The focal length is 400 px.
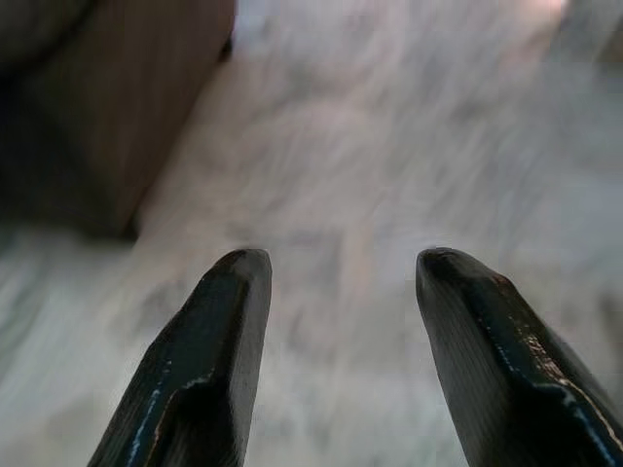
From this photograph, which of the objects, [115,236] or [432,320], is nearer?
[432,320]

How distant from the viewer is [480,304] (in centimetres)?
6.9

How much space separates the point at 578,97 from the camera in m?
1.044

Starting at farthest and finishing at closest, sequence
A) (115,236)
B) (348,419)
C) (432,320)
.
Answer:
(115,236) → (348,419) → (432,320)

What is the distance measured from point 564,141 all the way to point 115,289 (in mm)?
1113

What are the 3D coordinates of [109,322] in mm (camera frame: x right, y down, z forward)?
(-431, 186, 837)

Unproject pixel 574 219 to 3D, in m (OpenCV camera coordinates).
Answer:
(0.578, -0.034, 0.866)

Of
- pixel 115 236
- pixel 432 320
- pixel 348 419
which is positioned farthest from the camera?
pixel 115 236

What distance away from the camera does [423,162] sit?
95.9 centimetres

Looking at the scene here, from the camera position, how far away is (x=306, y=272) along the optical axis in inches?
33.06

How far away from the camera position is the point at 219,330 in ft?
0.208

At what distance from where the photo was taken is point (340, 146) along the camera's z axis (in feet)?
3.320

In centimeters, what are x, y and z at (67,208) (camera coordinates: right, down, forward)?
(-49.6, -5.3, 79.6)

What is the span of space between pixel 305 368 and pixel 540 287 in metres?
0.511

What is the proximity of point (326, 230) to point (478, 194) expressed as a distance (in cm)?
35.9

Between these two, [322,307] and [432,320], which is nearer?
[432,320]

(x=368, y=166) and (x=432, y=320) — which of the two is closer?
(x=432, y=320)

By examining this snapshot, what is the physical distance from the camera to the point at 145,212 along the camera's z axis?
0.952 metres

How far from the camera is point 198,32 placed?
947mm

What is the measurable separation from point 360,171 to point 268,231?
0.269 meters

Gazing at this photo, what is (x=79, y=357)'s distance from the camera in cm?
81.4

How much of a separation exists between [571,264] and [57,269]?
113.2 cm

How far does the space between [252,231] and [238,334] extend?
0.841 metres
